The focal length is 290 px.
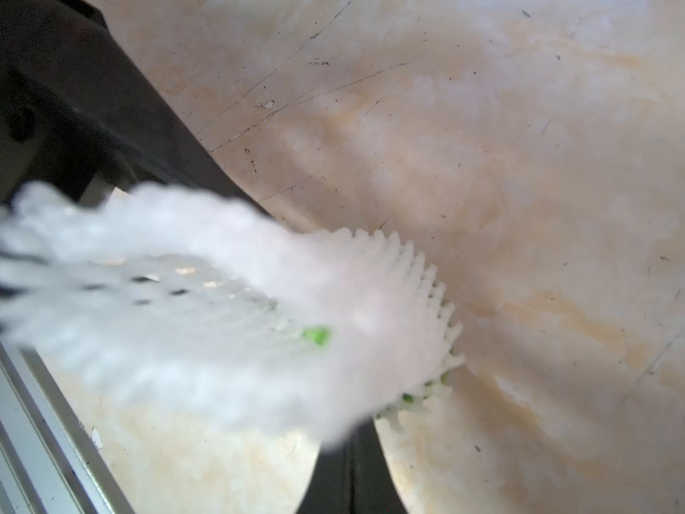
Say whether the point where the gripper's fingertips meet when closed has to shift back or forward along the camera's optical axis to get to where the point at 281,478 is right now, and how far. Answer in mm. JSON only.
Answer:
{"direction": "forward", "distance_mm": 63}

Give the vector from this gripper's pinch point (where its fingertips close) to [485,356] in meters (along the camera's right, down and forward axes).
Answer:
(0.070, -0.003, 0.048)

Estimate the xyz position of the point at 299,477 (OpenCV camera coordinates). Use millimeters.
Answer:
(-23, 110, 156)

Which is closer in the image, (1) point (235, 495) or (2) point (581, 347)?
(2) point (581, 347)

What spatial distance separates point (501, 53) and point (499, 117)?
0.04 m

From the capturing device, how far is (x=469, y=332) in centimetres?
14.8

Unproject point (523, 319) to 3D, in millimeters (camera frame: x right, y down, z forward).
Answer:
(89, 29, 142)

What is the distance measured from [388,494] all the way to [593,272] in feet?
0.46

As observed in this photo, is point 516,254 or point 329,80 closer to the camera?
point 516,254

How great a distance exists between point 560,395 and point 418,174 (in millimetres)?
125

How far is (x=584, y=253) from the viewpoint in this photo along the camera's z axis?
0.14 metres

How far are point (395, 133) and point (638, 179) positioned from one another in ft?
0.41

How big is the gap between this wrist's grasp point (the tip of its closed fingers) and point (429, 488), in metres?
0.08

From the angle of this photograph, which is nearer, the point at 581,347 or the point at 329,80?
the point at 581,347

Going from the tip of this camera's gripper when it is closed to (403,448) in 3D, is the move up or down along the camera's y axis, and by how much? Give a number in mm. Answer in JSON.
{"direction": "down", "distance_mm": 40}

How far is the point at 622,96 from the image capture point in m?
0.15

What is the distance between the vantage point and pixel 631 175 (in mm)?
142

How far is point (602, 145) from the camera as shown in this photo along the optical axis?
0.15m

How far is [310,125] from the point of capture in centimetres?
19.6

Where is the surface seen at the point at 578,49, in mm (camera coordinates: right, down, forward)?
(132, -109, 159)

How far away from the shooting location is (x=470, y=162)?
16.3cm

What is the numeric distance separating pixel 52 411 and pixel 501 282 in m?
0.31

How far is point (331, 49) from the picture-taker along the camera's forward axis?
204mm

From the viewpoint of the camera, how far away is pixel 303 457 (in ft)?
0.52

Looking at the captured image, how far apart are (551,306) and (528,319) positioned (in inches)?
0.49
